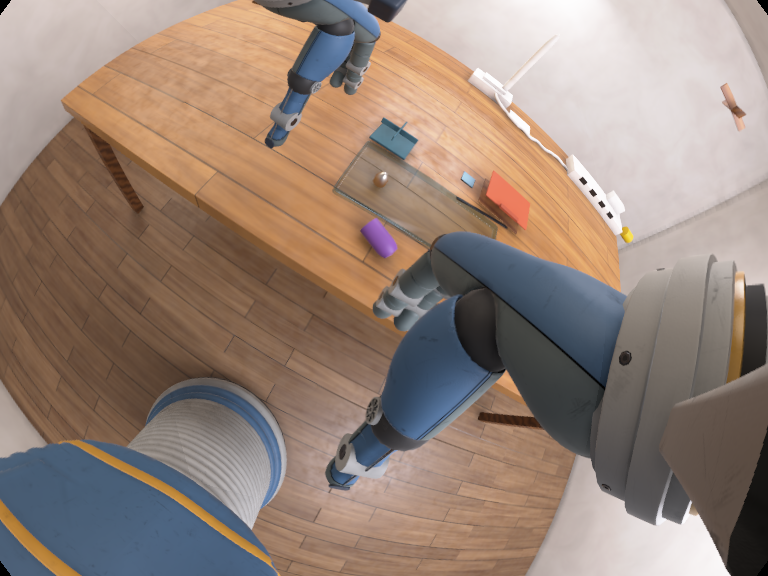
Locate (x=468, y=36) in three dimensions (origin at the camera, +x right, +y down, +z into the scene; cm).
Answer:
(63.6, -189.2, 147.5)

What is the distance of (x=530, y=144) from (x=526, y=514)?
230.9 cm

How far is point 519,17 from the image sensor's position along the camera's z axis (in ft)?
3.84

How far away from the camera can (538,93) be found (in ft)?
5.33

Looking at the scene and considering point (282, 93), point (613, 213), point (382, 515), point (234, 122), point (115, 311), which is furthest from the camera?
point (613, 213)

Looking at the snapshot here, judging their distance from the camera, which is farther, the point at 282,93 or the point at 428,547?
the point at 428,547

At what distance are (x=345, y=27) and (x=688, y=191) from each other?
3083 mm

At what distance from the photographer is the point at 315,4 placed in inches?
5.94

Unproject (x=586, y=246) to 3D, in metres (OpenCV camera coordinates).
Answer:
(0.871, -0.179, 0.998)

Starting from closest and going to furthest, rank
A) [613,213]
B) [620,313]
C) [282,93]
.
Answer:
[620,313]
[282,93]
[613,213]

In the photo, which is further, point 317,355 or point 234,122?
point 317,355

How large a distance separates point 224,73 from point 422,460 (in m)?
1.77

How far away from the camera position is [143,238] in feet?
3.30

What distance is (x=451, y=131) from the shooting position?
0.82m

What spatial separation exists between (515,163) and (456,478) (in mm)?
1568

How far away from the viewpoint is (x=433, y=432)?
131 mm

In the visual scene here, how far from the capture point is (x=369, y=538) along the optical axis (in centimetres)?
102.5

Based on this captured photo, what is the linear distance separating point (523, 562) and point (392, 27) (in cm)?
355.2

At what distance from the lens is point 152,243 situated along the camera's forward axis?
3.358ft

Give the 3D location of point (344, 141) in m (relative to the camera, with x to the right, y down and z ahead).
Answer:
(-0.098, -0.364, 0.636)

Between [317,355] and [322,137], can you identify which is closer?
[322,137]

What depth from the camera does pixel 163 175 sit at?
445 mm

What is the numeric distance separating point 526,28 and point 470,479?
2.98m
